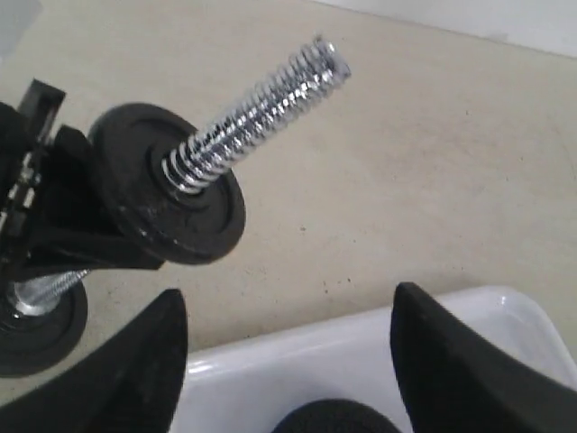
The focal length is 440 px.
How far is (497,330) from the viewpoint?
0.294m

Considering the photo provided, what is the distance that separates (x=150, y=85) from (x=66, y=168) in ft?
0.974

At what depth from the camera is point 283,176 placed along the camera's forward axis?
1.303 feet

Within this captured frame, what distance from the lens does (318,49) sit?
17.0cm

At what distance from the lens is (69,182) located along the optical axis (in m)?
0.207

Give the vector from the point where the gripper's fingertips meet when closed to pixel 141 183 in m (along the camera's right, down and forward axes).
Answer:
(-0.066, -0.040, 0.079)

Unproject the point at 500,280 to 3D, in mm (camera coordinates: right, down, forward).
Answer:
(153, 59, 320)

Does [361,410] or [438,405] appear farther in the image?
[361,410]

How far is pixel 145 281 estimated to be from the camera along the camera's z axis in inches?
13.66

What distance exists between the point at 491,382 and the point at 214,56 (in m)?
0.486

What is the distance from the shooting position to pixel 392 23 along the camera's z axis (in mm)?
527

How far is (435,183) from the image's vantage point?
379 millimetres

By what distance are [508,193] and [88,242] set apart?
0.316m

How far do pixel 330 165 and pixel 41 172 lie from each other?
0.820ft

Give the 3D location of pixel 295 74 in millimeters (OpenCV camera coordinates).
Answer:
(3, -48, 174)

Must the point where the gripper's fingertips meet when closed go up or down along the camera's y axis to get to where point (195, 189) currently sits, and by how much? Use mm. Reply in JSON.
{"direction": "up", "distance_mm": 37}

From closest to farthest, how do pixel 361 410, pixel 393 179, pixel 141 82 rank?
pixel 361 410
pixel 393 179
pixel 141 82

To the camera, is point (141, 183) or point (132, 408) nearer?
point (132, 408)

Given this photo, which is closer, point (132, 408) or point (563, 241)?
point (132, 408)

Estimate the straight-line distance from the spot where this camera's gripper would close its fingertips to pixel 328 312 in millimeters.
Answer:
204

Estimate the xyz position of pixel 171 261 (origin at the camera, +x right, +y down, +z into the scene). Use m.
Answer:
(-0.051, 0.028, 0.198)

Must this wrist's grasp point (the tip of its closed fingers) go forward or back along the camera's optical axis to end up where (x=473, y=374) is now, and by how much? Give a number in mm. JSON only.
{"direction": "back", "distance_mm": 46}

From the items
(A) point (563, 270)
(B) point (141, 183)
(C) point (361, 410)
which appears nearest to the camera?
(B) point (141, 183)

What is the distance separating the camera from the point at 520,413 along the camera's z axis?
0.062 meters

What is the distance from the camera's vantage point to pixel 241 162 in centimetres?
41.1

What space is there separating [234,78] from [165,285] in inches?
9.44

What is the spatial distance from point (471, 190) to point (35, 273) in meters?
0.317
